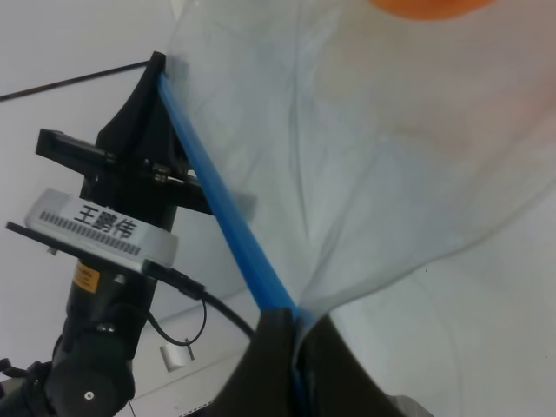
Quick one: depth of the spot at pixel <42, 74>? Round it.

Approx. 63 centimeters.

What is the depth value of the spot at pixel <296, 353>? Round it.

Approx. 10 centimeters.

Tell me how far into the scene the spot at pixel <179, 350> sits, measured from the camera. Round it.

Approx. 108 centimeters.

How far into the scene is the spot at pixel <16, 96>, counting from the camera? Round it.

Approx. 64 centimeters.

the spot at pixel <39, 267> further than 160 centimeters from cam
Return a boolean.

False

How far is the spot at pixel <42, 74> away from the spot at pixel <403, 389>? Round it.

Approx. 53 centimeters.

